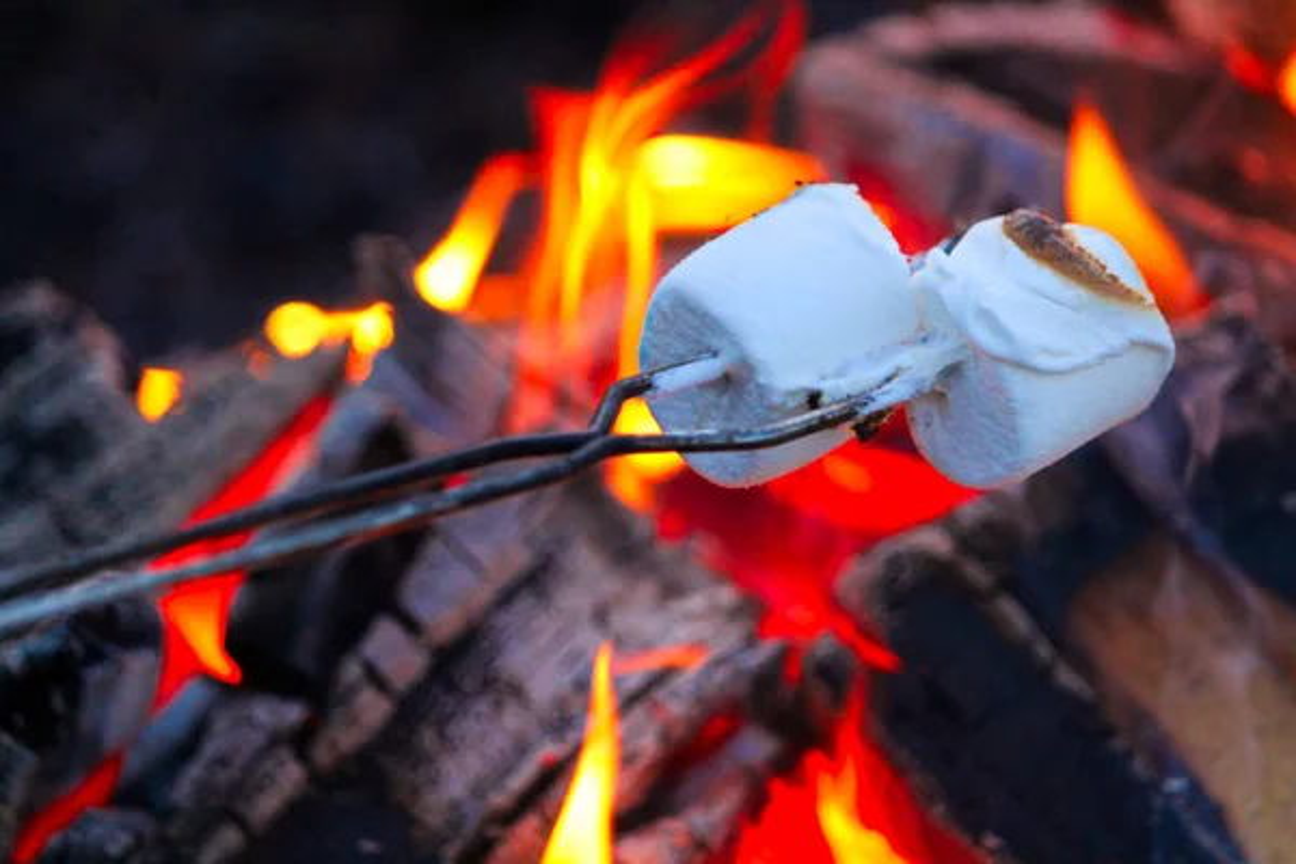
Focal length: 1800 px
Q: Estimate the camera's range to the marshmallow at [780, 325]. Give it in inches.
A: 7.6
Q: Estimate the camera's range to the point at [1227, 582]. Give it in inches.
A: 10.9
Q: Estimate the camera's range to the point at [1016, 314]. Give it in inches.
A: 7.9
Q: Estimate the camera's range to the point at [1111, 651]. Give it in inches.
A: 10.6
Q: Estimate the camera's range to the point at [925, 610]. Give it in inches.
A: 10.0
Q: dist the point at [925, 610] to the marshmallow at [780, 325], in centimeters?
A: 7.4
